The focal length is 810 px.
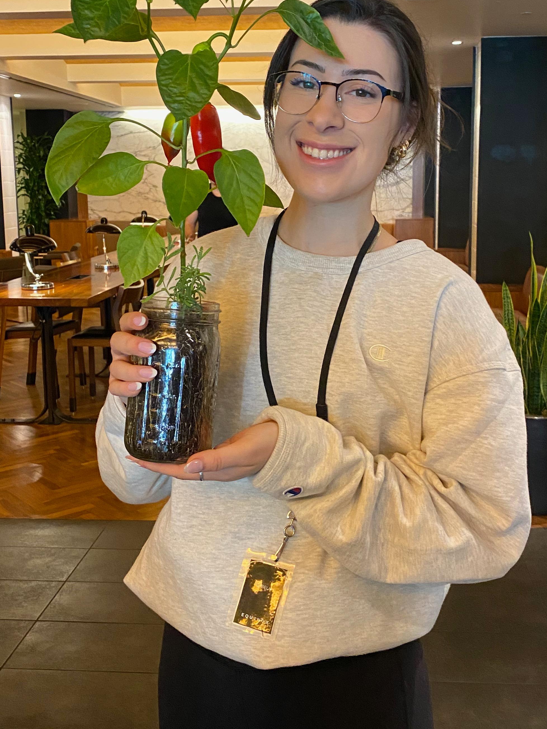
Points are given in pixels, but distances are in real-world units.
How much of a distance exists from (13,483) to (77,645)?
179cm

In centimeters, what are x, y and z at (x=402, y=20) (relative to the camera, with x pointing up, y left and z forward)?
(40, -15, 91)

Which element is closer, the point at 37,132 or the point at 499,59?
the point at 499,59

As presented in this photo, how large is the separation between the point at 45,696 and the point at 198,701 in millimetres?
1682

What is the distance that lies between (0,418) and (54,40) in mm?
4820

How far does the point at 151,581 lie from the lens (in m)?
1.00

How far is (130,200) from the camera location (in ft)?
47.9

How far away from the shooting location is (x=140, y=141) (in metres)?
13.8

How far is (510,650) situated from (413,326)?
2.04m

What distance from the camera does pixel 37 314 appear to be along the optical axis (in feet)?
19.7

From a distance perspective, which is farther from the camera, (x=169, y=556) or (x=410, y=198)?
(x=410, y=198)

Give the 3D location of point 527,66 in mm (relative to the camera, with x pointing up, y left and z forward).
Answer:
(2735, -2328, 7151)

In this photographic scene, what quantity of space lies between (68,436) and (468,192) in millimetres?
7086

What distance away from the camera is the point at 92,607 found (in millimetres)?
2944

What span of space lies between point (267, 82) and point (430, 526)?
0.59 metres

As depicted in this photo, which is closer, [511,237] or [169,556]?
[169,556]

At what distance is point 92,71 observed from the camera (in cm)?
1098

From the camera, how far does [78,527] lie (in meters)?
3.72

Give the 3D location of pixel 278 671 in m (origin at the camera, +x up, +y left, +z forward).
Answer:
(-0.34, -0.01, 0.91)

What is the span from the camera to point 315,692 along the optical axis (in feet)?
2.98

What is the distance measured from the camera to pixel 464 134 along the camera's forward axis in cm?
1057

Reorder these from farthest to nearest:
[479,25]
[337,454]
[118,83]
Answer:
[118,83] → [479,25] → [337,454]

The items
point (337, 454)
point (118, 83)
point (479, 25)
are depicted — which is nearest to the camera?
point (337, 454)
